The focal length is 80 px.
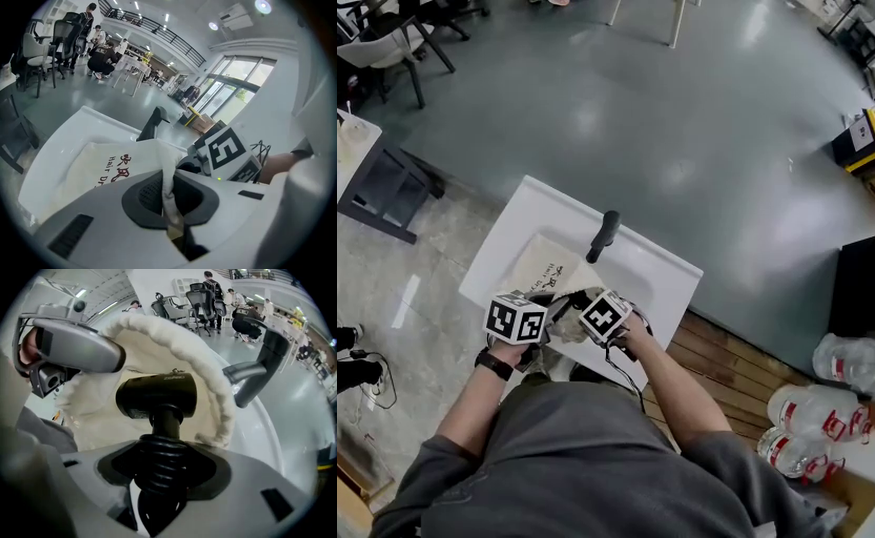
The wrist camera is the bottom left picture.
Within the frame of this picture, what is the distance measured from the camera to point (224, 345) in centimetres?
103.0

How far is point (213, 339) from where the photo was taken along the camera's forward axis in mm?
1205
